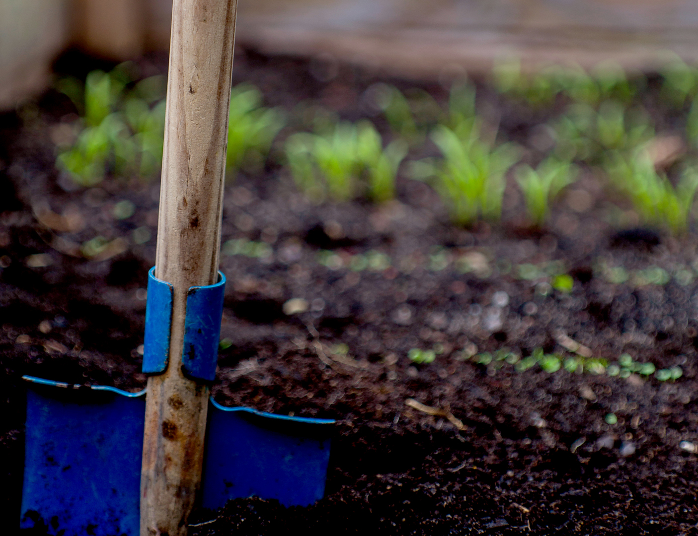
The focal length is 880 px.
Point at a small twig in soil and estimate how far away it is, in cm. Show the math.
Position in the image: (435, 413)
Opposite edges: (406, 400), (467, 427)
Apparent size = sqrt((467 - 406)^2 + (427 - 400)^2) = 67 px
Physical size ≈ 4.6 cm
Depth = focal length * physical size / apparent size = 880 * 4.6 / 67 = 60.4 cm
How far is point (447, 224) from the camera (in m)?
0.902
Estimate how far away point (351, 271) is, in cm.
80.0
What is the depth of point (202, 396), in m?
0.510
